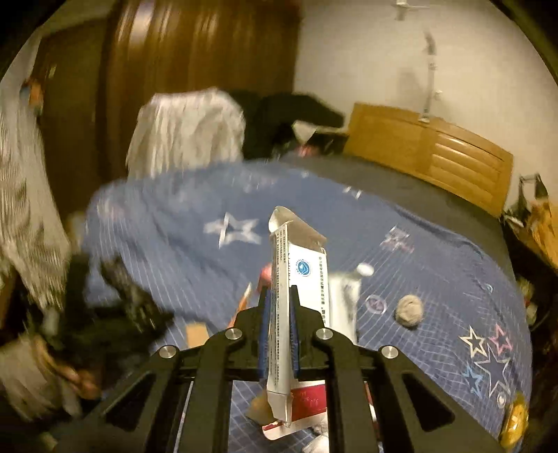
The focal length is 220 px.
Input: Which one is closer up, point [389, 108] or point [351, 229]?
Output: Point [351, 229]
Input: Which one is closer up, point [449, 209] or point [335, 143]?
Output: Point [449, 209]
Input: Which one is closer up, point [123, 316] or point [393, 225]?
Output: Point [123, 316]
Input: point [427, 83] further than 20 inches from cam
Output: Yes
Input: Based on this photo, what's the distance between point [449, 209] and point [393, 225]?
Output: 25.7 inches
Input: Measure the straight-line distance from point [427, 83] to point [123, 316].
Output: 83.8 inches
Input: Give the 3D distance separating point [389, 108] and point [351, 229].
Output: 60.9 inches
